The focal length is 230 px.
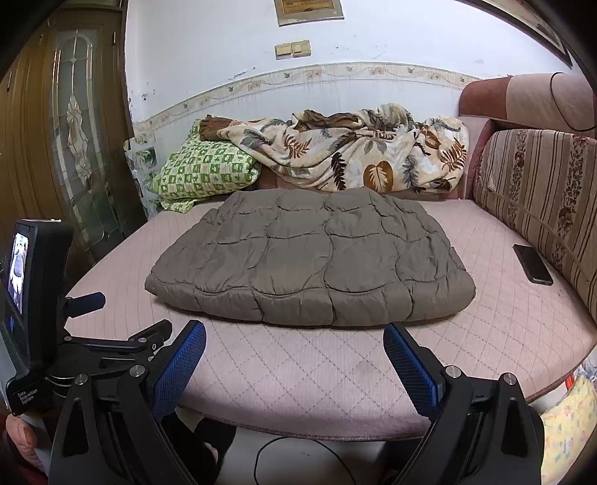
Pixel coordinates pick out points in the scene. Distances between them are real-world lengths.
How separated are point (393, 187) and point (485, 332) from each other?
1.950ft

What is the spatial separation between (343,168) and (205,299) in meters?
0.660

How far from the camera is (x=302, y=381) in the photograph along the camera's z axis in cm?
25.0

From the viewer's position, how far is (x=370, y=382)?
0.767 feet

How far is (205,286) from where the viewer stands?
31.1 centimetres

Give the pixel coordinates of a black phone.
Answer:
(532, 264)

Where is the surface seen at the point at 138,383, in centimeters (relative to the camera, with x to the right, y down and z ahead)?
(-5.9, 4.7, 6.1)

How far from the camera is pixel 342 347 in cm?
27.9

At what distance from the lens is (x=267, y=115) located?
0.973m

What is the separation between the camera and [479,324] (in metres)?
0.251

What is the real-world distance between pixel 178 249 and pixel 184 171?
582mm

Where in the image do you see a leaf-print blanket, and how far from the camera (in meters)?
[355,153], 0.747 meters

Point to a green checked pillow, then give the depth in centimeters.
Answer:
(205, 168), 78.9 centimeters

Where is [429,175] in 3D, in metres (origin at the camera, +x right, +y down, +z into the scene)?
(0.469, -0.285, 0.662)

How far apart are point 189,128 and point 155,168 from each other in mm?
302

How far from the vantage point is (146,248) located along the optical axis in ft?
2.121

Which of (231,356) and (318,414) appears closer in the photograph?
(318,414)

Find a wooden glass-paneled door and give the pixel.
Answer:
(75, 149)

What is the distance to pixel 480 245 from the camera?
16.70 inches

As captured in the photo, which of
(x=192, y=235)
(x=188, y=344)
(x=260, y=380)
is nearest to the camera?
(x=188, y=344)
